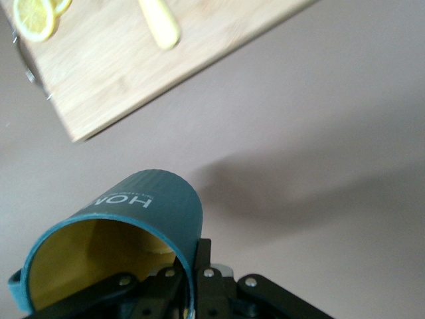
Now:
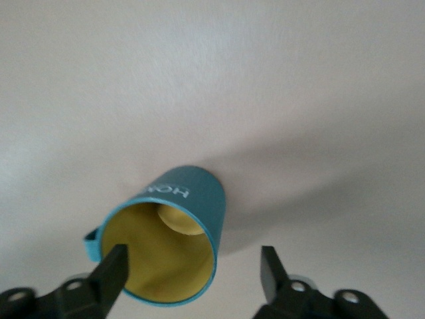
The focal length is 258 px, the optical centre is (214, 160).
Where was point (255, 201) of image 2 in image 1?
out of view
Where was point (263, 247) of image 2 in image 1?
on the gripper
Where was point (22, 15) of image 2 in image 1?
[19, 208]
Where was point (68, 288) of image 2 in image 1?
on the gripper
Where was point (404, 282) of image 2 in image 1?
out of view
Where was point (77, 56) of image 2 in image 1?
hidden
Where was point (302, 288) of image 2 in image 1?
on the gripper
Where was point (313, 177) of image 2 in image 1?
out of view
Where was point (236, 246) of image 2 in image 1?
out of view
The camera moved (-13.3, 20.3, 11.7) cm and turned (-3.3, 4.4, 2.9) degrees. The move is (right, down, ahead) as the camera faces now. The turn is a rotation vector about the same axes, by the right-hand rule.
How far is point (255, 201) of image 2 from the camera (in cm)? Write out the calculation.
In image 1: out of view, so can't triangulate
Depth ≈ 25.1 cm
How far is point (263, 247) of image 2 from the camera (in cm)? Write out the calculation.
In image 1: it moves with the camera, so can't triangulate
Depth ≈ 14.5 cm
